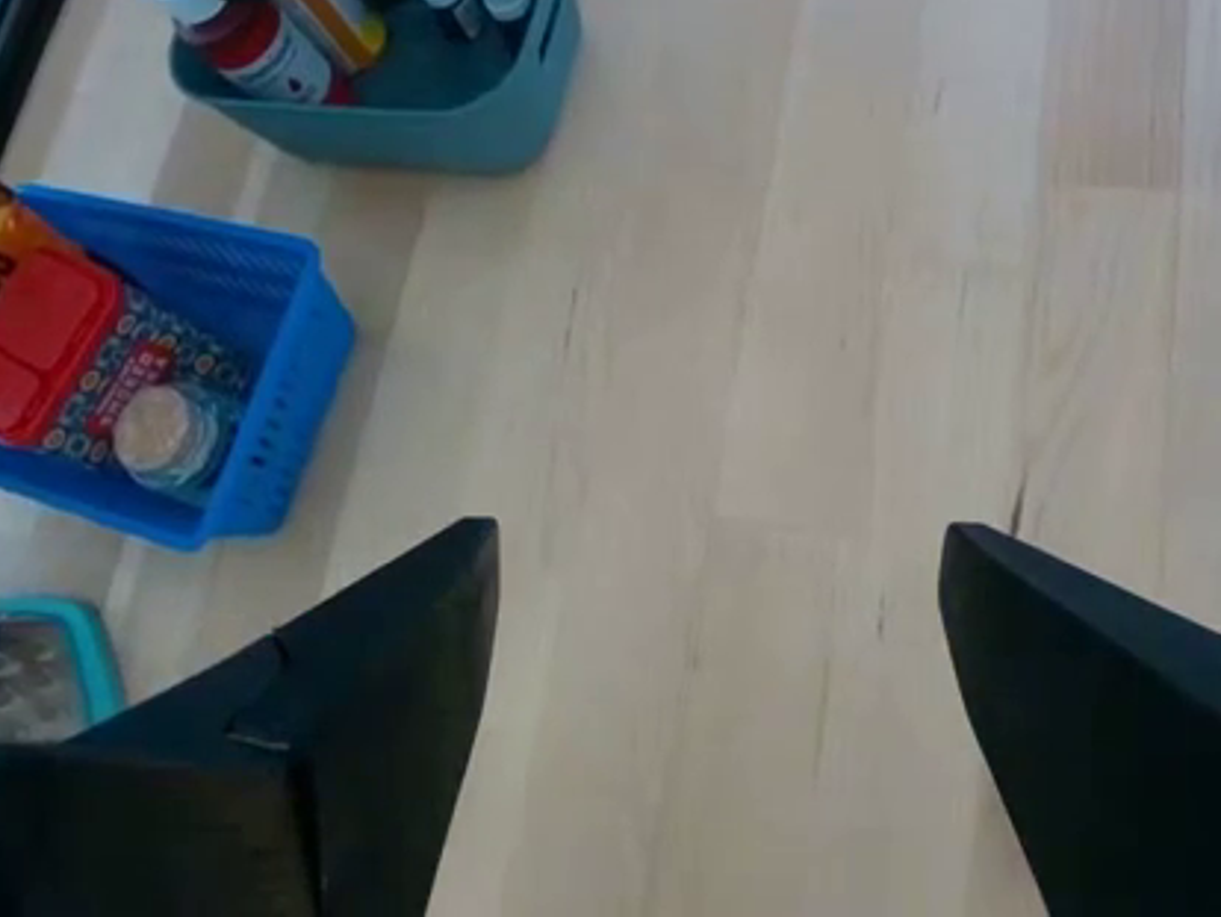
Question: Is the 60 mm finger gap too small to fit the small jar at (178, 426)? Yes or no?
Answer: no

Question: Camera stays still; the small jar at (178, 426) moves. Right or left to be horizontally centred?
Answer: right

